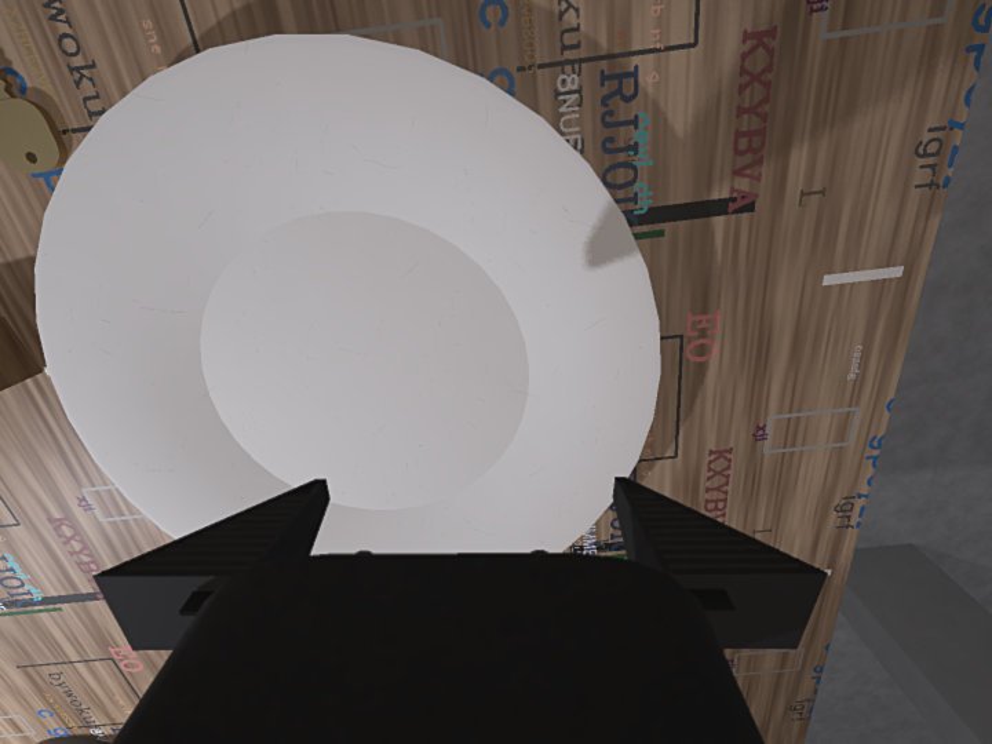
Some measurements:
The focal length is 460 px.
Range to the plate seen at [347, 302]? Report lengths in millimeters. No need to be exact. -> 192 millimeters
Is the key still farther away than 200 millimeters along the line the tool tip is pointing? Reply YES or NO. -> NO
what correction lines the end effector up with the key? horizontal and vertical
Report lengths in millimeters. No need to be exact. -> left by 162 millimeters, up by 100 millimeters
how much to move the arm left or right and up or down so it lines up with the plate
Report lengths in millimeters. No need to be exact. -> left by 55 millimeters, up by 38 millimeters
